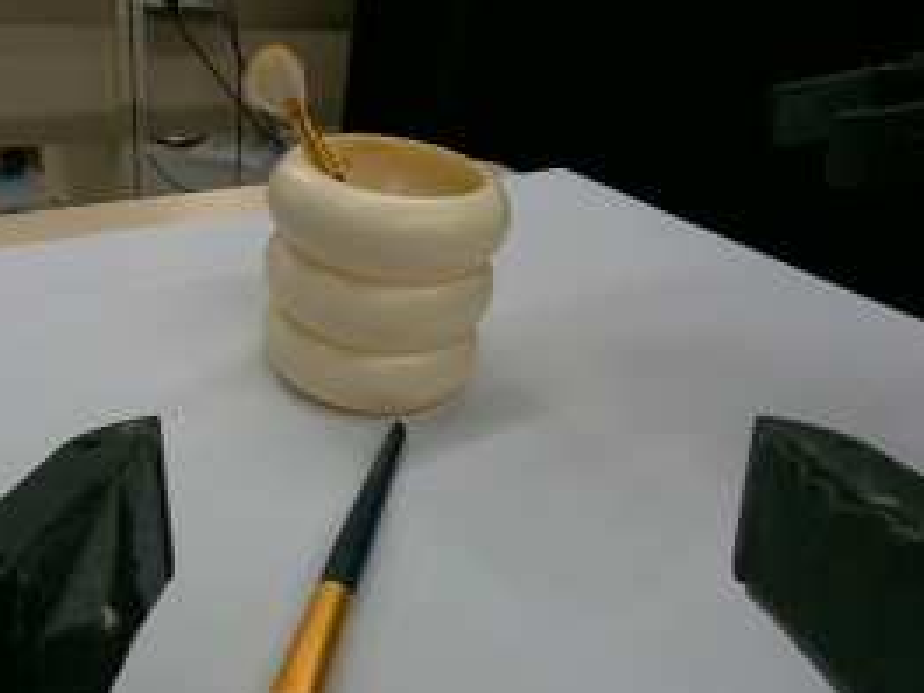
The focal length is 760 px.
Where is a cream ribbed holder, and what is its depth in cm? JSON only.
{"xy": [386, 239], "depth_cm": 28.6}
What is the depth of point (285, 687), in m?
0.212
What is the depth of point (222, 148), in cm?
190.1
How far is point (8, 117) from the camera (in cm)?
152.7
